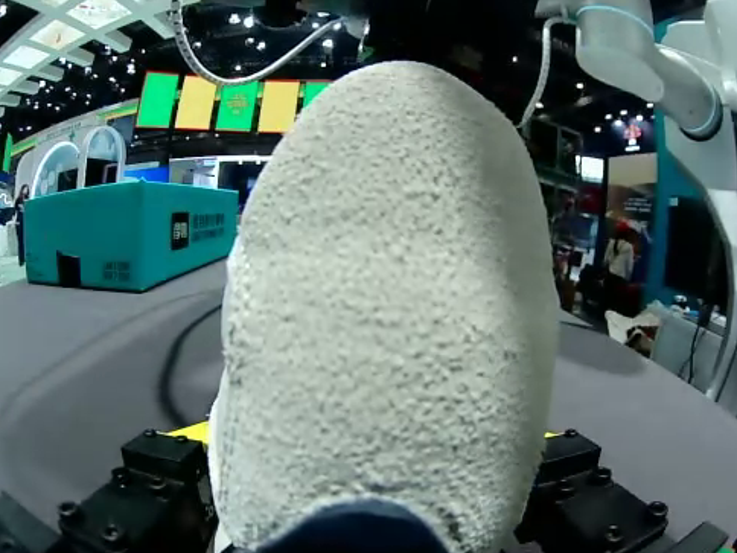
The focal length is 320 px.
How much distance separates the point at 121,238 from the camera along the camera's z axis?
12.51 inches

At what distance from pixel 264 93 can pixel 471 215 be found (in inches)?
242.25

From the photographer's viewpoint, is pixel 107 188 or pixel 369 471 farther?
pixel 107 188

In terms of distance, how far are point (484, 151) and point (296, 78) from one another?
6.265 metres

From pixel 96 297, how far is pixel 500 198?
0.440 metres

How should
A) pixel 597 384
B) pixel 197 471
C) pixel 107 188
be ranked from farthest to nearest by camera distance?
1. pixel 107 188
2. pixel 597 384
3. pixel 197 471

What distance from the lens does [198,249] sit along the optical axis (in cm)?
49.8

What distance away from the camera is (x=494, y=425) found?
4.6cm

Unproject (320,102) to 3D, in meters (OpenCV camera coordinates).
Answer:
(-0.009, -0.033, 0.055)

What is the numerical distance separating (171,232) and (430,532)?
0.477m

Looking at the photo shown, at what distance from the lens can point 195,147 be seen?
480.2cm

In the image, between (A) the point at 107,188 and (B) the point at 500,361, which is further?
(A) the point at 107,188

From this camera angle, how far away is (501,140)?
2.17 inches

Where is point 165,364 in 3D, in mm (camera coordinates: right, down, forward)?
(-143, 59, 188)

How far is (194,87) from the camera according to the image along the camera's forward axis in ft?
14.801

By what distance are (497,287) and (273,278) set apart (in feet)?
0.121

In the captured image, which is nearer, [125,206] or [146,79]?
[125,206]

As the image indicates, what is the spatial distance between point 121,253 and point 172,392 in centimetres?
27.6

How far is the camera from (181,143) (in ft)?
15.467

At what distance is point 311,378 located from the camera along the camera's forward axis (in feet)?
0.155

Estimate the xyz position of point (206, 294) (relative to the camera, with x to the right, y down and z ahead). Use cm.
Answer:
(-20.0, 2.0, 36.3)

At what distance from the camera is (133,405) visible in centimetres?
13.5

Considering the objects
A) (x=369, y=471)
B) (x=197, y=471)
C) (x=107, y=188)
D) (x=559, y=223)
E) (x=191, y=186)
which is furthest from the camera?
(x=559, y=223)
